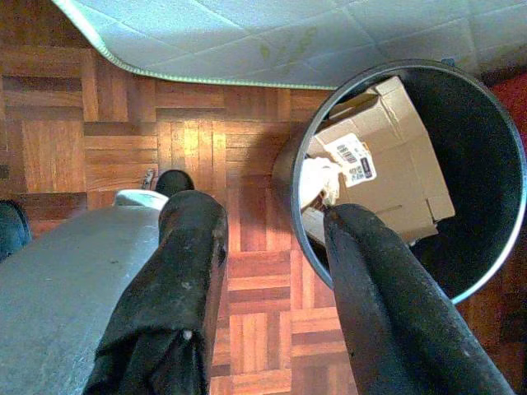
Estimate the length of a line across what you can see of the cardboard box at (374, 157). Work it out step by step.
True size ≈ 21.1 cm
Opposite edges: (346, 102), (416, 238)
Size in pixels = √((416 - 346)² + (238 - 102)²) = 153 px
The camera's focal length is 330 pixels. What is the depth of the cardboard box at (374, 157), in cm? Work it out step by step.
Depth = focal length · true size / size in pixels = 330 · 21.1 / 153 = 45.5 cm
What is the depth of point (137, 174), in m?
0.599
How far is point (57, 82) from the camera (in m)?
0.566
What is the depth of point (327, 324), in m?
0.699
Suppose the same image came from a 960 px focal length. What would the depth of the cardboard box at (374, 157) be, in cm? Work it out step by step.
Depth = focal length · true size / size in pixels = 960 · 21.1 / 153 = 132.4 cm
